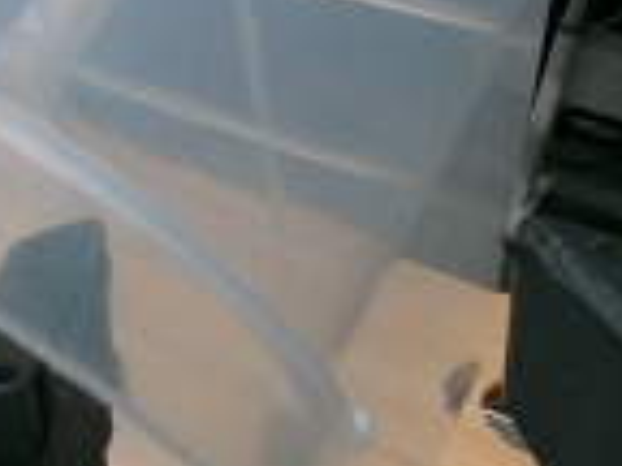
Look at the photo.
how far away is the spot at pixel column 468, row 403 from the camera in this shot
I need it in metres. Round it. Estimated at 0.45 metres.
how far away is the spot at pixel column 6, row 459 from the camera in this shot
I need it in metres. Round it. Estimated at 0.08 metres.
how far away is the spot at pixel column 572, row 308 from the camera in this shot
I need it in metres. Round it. Estimated at 0.10 metres.
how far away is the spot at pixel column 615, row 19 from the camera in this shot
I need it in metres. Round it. Estimated at 1.86 metres.
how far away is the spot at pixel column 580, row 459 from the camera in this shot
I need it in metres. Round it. Estimated at 0.09 metres.
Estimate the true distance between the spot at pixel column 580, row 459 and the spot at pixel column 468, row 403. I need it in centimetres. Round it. That's roughly 36 centimetres.
